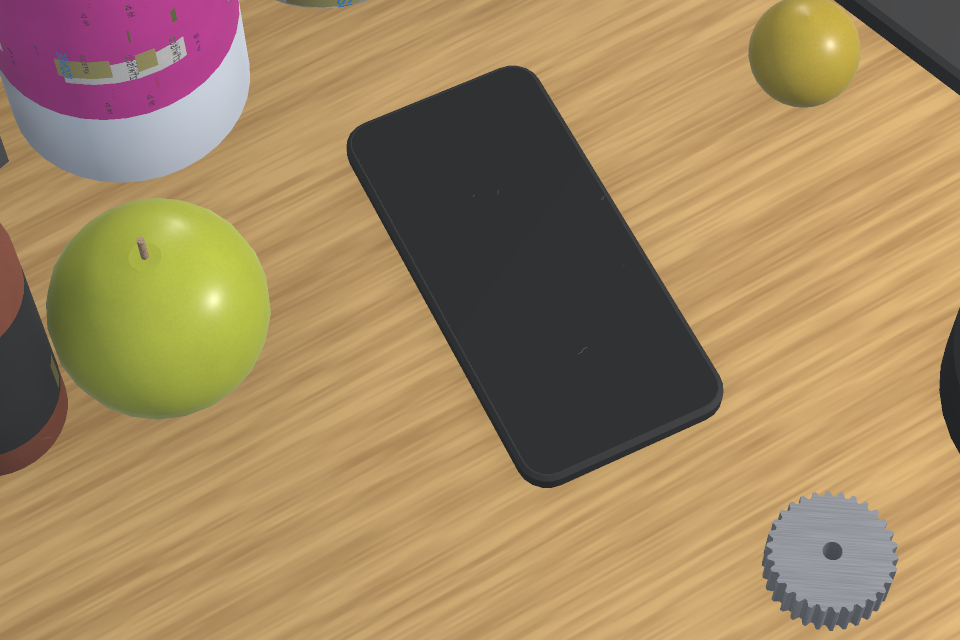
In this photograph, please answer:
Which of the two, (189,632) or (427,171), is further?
(427,171)

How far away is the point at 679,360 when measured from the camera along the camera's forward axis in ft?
2.497

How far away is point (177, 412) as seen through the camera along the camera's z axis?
2.404 feet

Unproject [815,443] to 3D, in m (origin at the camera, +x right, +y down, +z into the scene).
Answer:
(0.112, 0.041, 0.755)

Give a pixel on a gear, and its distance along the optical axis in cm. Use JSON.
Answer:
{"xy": [829, 560], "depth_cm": 71.7}

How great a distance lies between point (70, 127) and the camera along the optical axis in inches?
30.71

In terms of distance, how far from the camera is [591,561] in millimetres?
735

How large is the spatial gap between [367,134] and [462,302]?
0.077m

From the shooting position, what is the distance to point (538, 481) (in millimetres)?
743

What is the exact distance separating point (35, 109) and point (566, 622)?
0.255 meters

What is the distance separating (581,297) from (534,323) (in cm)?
1.9

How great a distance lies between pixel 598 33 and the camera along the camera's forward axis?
0.837 metres

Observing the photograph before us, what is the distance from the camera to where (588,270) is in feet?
2.554

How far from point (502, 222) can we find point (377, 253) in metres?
0.045

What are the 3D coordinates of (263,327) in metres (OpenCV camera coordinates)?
(-0.071, 0.002, 0.736)

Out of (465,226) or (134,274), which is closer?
(134,274)

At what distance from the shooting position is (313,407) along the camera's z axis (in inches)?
30.04
